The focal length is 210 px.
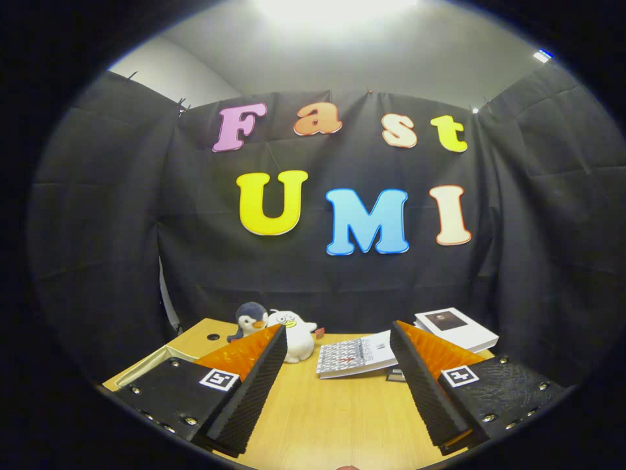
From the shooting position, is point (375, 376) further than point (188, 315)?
No

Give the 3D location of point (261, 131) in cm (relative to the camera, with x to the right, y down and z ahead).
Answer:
(-26.5, -57.9, 91.8)

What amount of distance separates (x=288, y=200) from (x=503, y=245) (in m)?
1.011

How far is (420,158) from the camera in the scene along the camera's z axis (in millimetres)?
841

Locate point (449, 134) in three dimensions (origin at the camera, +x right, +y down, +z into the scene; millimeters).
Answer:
(679, -609, 821)

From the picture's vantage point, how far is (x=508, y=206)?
66.8 centimetres

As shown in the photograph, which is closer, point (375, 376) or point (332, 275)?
point (375, 376)

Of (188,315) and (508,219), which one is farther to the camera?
(188,315)

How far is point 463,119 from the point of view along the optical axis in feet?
2.615

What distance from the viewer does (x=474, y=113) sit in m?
0.786

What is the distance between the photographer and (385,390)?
382 millimetres

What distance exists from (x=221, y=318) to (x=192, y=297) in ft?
0.664

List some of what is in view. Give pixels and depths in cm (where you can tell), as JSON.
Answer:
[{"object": "white book", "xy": [456, 328], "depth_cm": 44.4}, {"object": "dark penguin", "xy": [250, 319], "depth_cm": 55.9}, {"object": "wooden table", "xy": [332, 418]}, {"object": "open booklet", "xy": [353, 356], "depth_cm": 50.0}]

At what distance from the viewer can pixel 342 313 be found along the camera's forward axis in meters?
0.882

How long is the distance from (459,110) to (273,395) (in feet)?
5.396

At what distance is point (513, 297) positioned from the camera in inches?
22.71

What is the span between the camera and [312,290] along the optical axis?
0.900m

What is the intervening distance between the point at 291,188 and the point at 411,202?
0.526m
